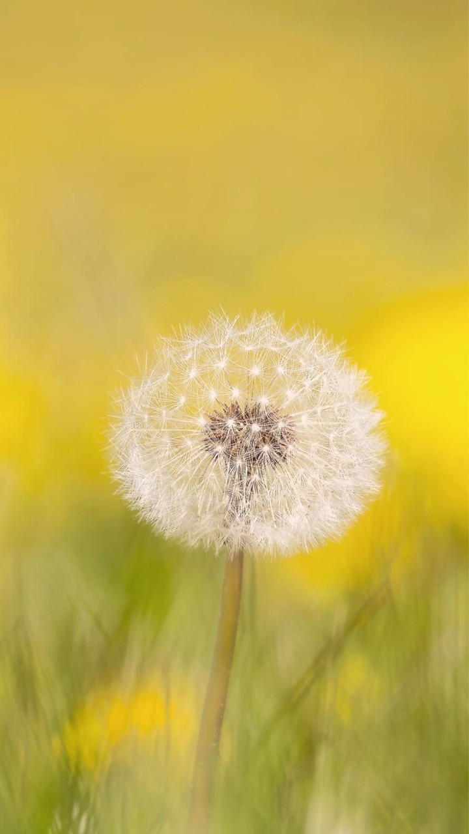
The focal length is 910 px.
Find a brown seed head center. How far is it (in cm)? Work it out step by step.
Pixel: (249, 436)
Opposite edges: (204, 432), (294, 440)
Apparent span = √((294 − 204)² + (440 − 432)²) = 90 px
Physical span ≈ 1.5 cm
Distance from the camera = focal length × physical span ÷ apparent span = 910 × 1.5 ÷ 90 = 15.2 cm
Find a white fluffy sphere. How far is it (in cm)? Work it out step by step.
Pixel: (249, 438)
Opposite edges: (113, 429), (383, 446)
Apparent span = √((383 − 113)² + (446 − 429)²) = 271 px
Physical span ≈ 4.6 cm
Distance from the camera = focal length × physical span ÷ apparent span = 910 × 4.6 ÷ 271 = 15.4 cm
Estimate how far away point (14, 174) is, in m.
0.19
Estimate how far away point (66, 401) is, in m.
0.19
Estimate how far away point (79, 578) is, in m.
0.18
